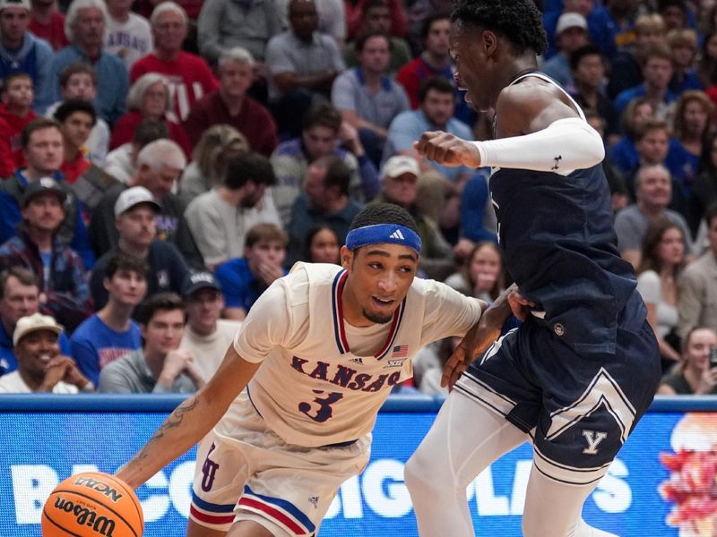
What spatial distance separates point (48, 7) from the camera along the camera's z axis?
723 inches

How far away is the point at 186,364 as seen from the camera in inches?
468

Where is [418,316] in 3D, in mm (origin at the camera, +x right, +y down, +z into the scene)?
(208, 168, 7742)

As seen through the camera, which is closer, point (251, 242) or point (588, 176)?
point (588, 176)

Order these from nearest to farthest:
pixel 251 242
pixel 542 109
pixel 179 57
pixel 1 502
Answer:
1. pixel 542 109
2. pixel 1 502
3. pixel 251 242
4. pixel 179 57

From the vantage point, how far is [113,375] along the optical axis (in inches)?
459

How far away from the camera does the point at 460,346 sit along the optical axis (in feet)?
25.7

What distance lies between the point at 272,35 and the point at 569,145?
13177 millimetres

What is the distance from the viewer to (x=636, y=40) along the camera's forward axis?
2143cm

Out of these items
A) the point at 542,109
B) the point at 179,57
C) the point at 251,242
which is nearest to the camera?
the point at 542,109

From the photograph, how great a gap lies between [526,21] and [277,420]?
1819 mm

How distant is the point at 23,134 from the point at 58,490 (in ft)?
23.1

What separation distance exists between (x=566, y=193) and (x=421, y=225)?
8629 millimetres

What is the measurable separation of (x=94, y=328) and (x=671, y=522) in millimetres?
3934

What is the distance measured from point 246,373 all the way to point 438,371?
216 inches

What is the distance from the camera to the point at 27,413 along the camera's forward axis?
934cm

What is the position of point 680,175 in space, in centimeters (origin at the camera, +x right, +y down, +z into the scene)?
(275, -79, 1889)

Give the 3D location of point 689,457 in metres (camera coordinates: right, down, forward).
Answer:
(1.55, 0.89, 10.40)

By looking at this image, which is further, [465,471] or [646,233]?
[646,233]

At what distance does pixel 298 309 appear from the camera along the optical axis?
7.52m

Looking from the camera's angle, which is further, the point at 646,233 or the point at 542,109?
the point at 646,233

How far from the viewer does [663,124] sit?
1780 centimetres

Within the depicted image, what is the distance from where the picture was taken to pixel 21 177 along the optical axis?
559 inches
